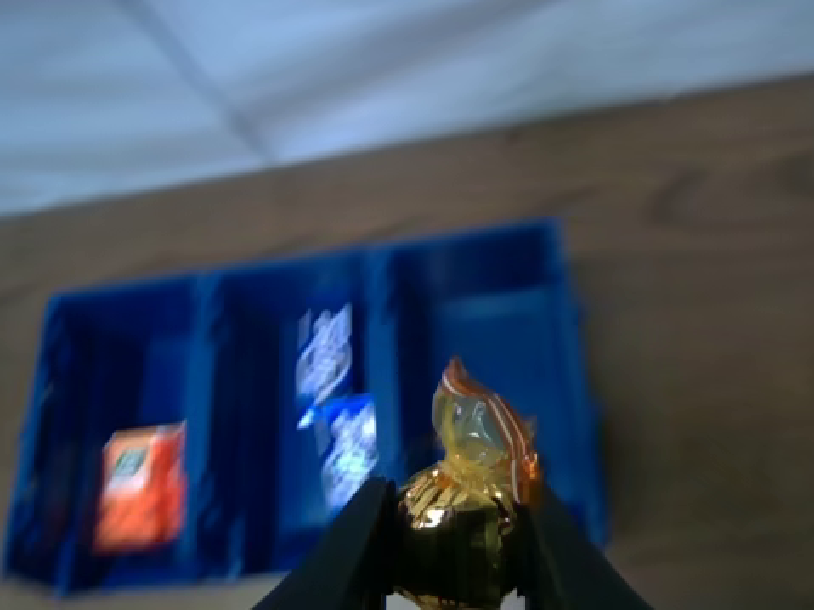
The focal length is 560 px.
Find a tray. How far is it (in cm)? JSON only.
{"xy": [495, 366], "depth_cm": 35.0}
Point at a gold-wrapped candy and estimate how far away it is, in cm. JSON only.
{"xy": [468, 466], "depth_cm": 8.5}
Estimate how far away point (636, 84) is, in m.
0.37
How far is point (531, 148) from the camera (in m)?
0.41
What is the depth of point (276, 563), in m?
0.31
